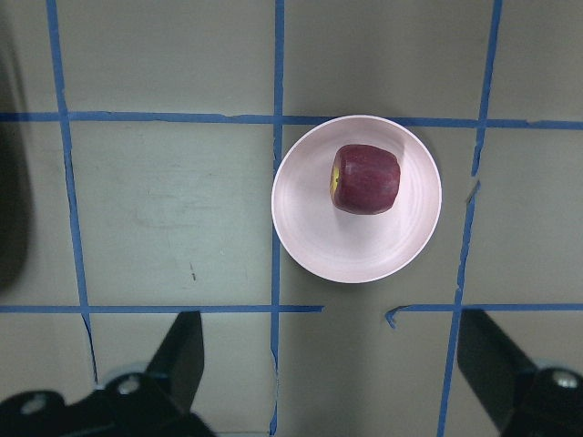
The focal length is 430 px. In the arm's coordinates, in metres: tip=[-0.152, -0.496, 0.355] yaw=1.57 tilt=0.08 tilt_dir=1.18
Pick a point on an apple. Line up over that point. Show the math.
Apple: pixel (365, 177)
Spot straight below the gripper: (294, 180)
Error right in the picture ~ 0.070 m
Error up in the picture ~ 0.011 m
Picture right, in the arm's axes = (cos(yaw), sin(yaw)) = (cos(1.57), sin(1.57)) = (0.001, 1.000)
Picture up, in the arm's axes = (-sin(yaw), cos(yaw)) = (-1.000, 0.001)
Move = error right * picture right + error up * picture up = 0.070 * (0.001, 1.000) + 0.011 * (-1.000, 0.001) = (-0.011, 0.070) m
Goal = tip + move = (-0.152, -0.496) + (-0.011, 0.070) = (-0.163, -0.426) m
Length of the move = sqrt((-0.011)**2 + 0.070**2) = 0.071 m
Lined up before the move (within 0.02 m)? 0.071 >= 0.02, so no
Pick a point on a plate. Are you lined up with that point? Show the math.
Plate: pixel (342, 246)
Spot straight below the gripper: (294, 180)
Error right in the picture ~ 0.059 m
Error up in the picture ~ -0.085 m
Picture right, in the arm's axes = (cos(yaw), sin(yaw)) = (cos(1.57), sin(1.57)) = (0.001, 1.000)
Picture up, in the arm's axes = (-sin(yaw), cos(yaw)) = (-1.000, 0.001)
Move = error right * picture right + error up * picture up = 0.059 * (0.001, 1.000) + (-0.085) * (-1.000, 0.001) = (0.085, 0.059) m
Goal = tip + move = (-0.152, -0.496) + (0.085, 0.059) = (-0.067, -0.437) m
Length of the move = sqrt(0.085**2 + 0.059**2) = 0.103 m
Lined up (within 0.02 m)? 0.103 >= 0.02, so no
